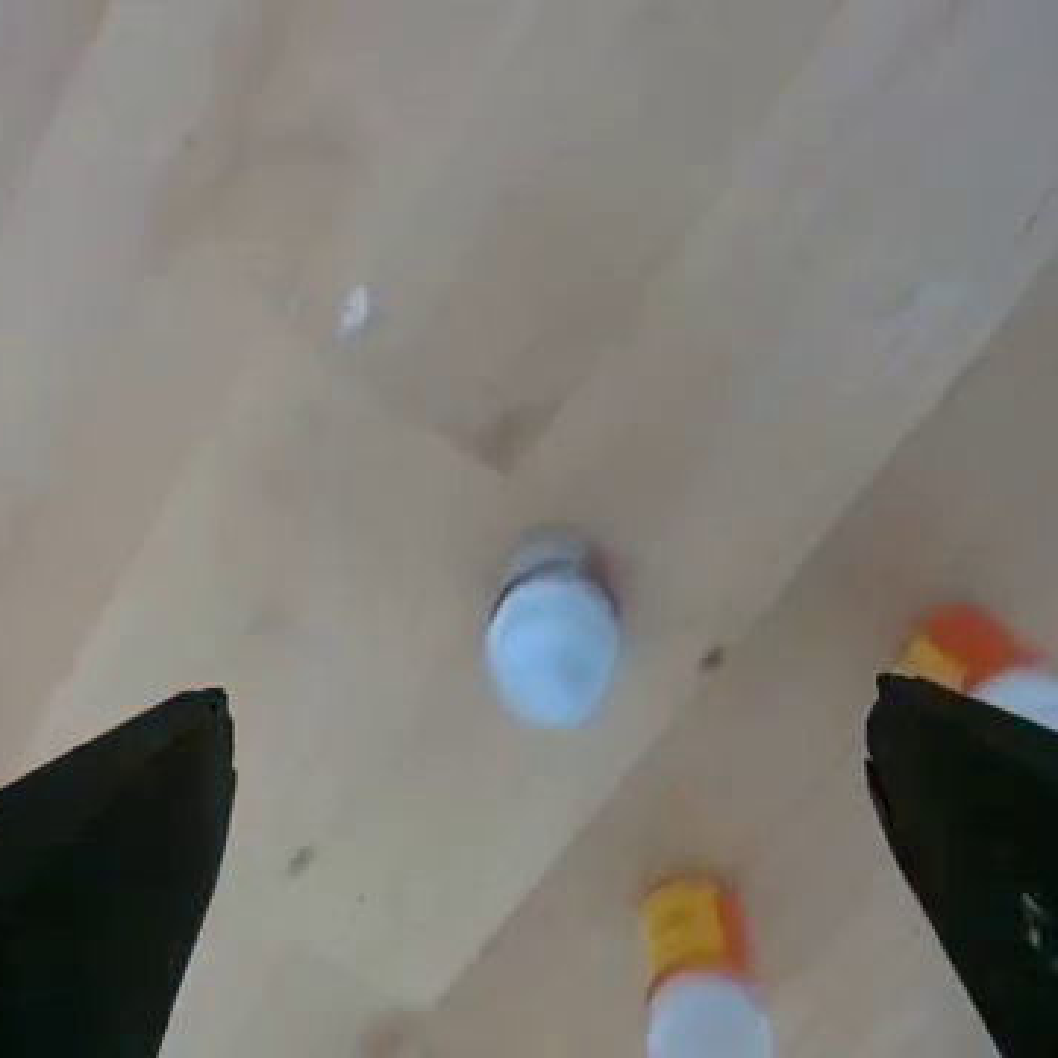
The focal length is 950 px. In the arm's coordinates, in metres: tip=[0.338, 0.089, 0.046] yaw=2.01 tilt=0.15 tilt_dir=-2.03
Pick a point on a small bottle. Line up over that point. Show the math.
Small bottle: at (551, 636)
Going straight down, the gripper lands at: (546, 658)
Gap right in the picture ≈ 0.001 m
Gap up in the picture ≈ 0.003 m
Picture right, in the arm's axes = (cos(yaw), sin(yaw)) = (cos(2.01), sin(2.01)) = (-0.425, 0.905)
Picture up, in the arm's axes = (-sin(yaw), cos(yaw)) = (-0.905, -0.425)
Move = gap right · picture right + gap up · picture up = 0.001 · (-0.425, 0.905) + 0.003 · (-0.905, -0.425) = (-0.003, 0.000) m
Target = tip + move = (0.338, 0.089) + (-0.003, 0.000) = (0.335, 0.089) m
Length of the move = √((-0.003)² + 0.000²) = 0.003 m
Already lined up (within 0.02 m)? 0.003 < 0.02, so yes
